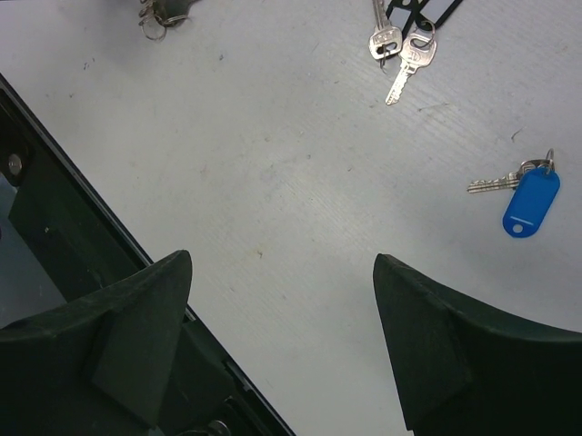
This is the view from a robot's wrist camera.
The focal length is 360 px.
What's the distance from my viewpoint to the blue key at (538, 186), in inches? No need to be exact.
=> About 9 in from the camera.
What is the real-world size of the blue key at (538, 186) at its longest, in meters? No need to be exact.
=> I'd put the blue key at (538, 186) at 0.05 m.
